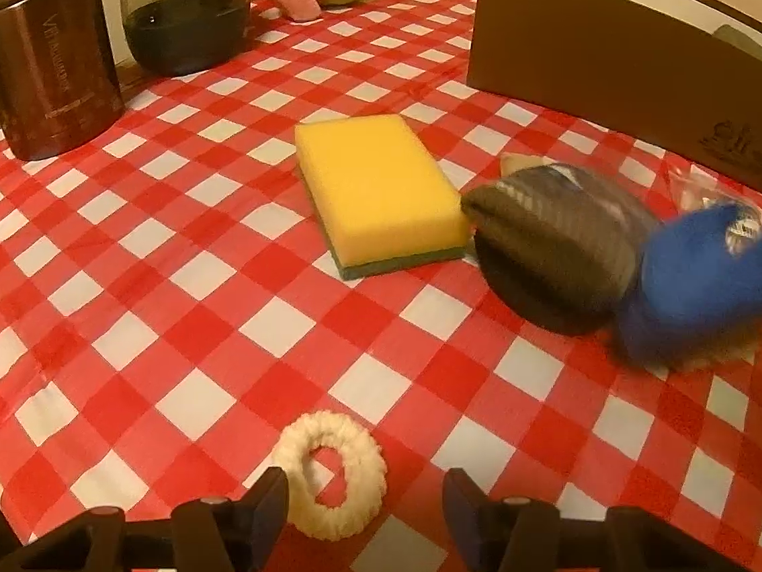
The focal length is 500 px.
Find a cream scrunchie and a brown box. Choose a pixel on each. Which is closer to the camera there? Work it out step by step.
Cream scrunchie: at (338, 433), depth ≈ 19.6 cm
Brown box: at (588, 35), depth ≈ 29.5 cm
Depths: 19.6 < 29.5
Closer to the camera: cream scrunchie
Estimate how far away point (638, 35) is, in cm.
27.6
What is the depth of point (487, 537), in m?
0.095
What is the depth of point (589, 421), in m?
0.211
